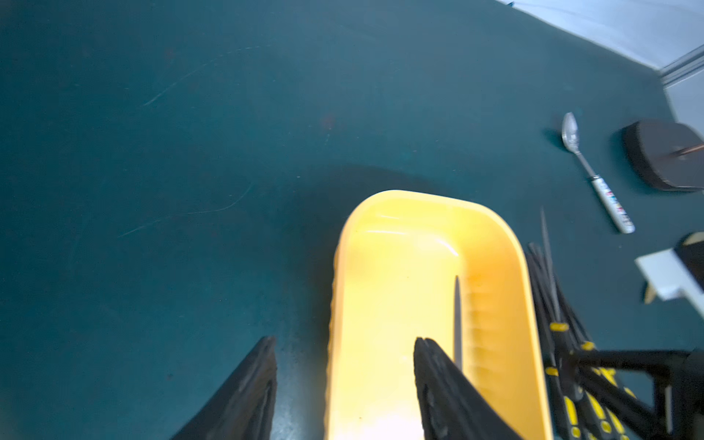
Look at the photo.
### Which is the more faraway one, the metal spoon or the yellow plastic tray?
The metal spoon

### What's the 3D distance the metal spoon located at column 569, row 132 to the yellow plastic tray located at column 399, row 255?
33.8 cm

